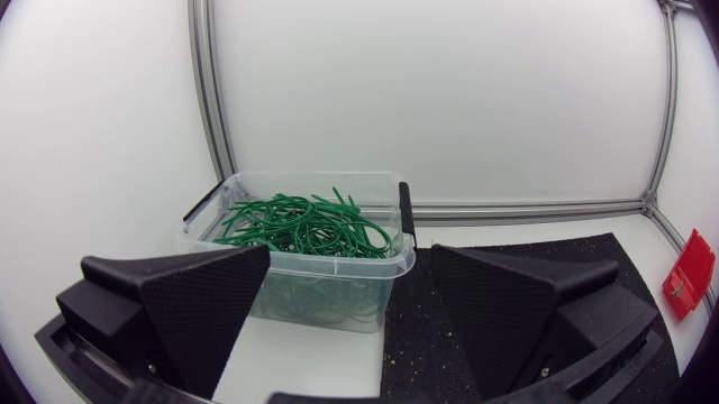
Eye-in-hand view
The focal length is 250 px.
The bin at <303, 275> has a depth from the camera of 23.1 cm.
From where the picture was taken, the spot at <229, 173> is about 54.5 cm away.
When the spot at <355, 293> and the spot at <433, 320> are compared by camera distance, the farther is the spot at <433, 320>.
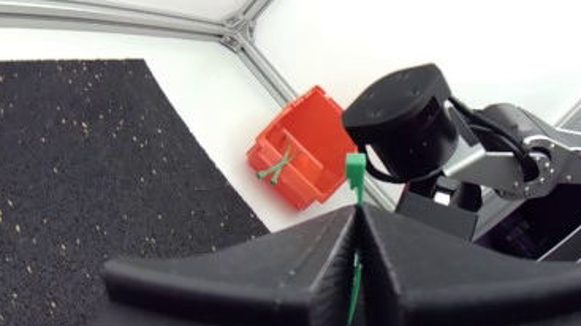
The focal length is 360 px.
The red box at <301, 152> has a depth from the camera of 74.3 cm.
From where the picture was taken, the spot at <303, 182> is about 54.5 cm away.
When the spot at <304, 73> and the spot at <57, 127> are compared by camera distance, the farther is the spot at <304, 73>.
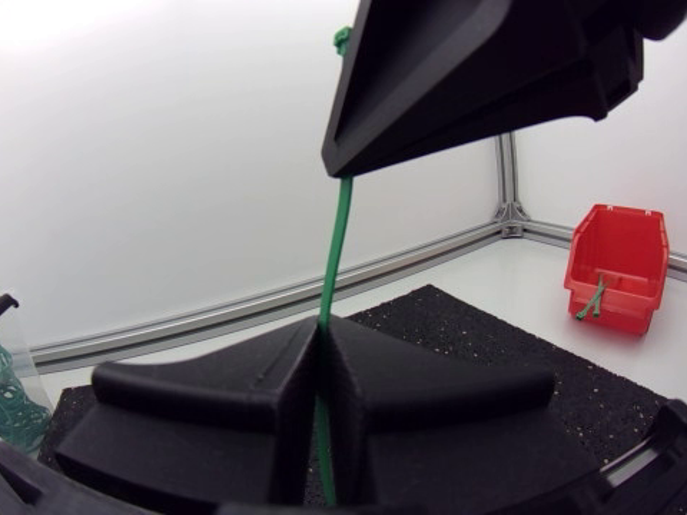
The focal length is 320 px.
The spot at <59, 183> has a depth from the camera of 35.2 cm.
From where the picture was taken, the spot at <162, 392> is about 3.6 cm away.
When the spot at <478, 269> and the spot at <116, 69> are compared by camera distance, the farther is the spot at <478, 269>.
